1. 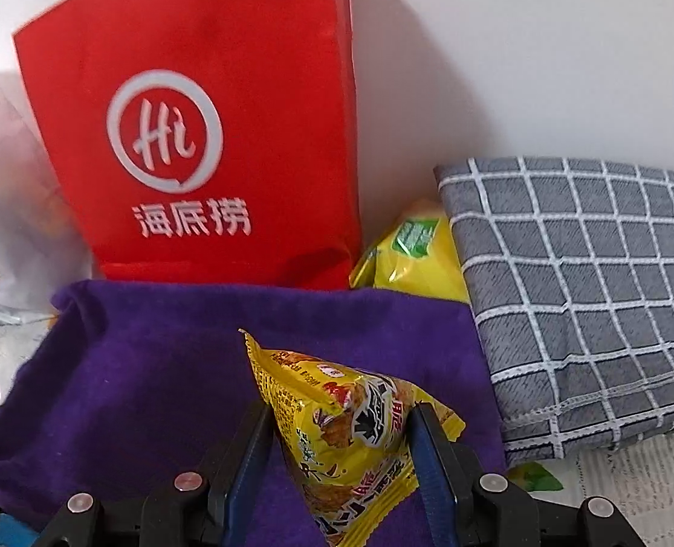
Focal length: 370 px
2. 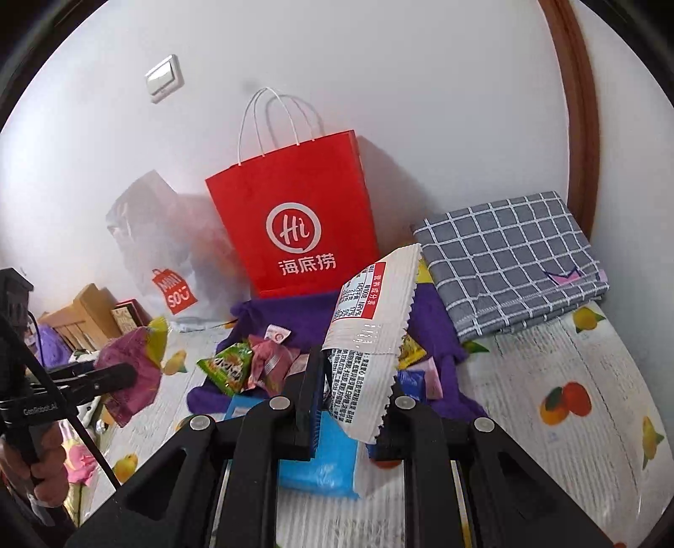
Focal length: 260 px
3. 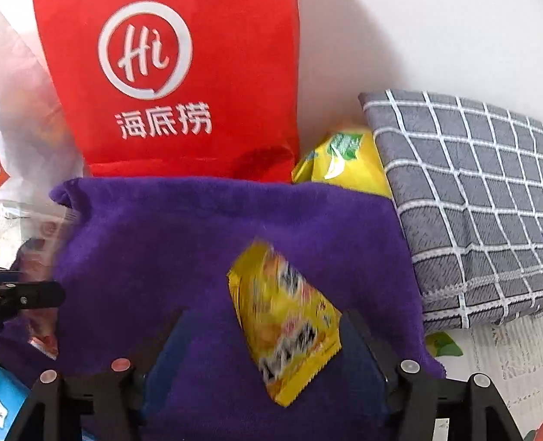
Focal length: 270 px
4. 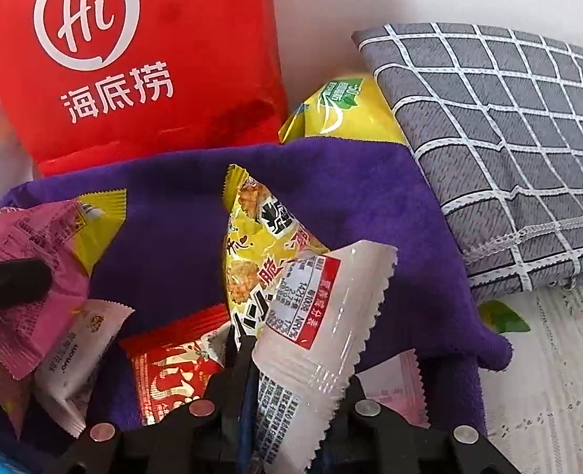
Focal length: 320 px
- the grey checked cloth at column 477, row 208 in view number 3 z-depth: 185 millimeters
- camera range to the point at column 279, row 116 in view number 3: 196 millimeters
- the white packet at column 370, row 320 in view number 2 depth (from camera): 87 millimeters
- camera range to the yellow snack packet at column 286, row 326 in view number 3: 131 millimeters
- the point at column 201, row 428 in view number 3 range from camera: 117 millimeters
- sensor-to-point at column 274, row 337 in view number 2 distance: 394 millimeters
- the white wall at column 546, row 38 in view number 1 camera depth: 233 millimeters
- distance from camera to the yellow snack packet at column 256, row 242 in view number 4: 132 millimeters
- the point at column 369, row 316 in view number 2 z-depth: 88 millimeters
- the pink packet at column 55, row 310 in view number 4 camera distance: 113 millimeters
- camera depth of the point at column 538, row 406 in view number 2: 212 millimeters
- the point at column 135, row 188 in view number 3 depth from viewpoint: 237 millimeters
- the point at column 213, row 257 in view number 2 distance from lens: 425 millimeters
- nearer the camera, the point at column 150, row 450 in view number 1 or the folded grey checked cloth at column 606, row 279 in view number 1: the point at column 150, row 450 in view number 1
